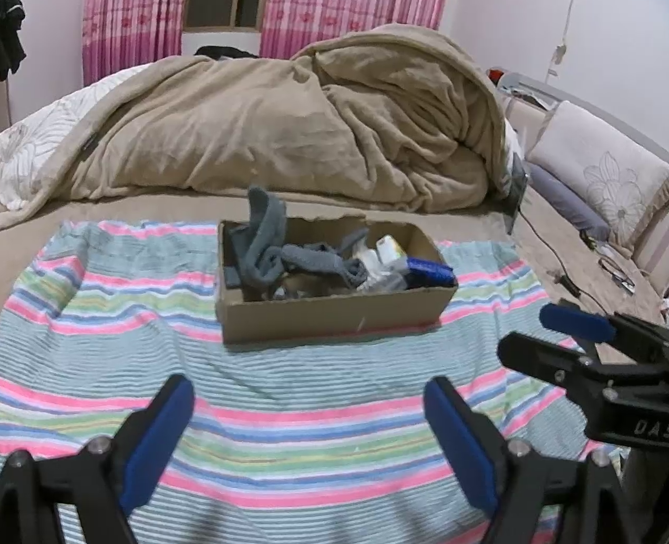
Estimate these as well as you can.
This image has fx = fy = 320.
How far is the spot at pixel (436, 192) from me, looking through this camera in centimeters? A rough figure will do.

Approx. 68cm

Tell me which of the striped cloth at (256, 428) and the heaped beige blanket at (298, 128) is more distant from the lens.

The heaped beige blanket

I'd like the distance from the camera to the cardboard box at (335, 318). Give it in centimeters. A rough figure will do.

Approx. 30cm

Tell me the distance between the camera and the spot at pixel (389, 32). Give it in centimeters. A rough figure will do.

Approx. 50cm

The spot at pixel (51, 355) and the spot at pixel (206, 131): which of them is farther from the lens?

The spot at pixel (206, 131)

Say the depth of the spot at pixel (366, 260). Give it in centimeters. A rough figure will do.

Approx. 36cm

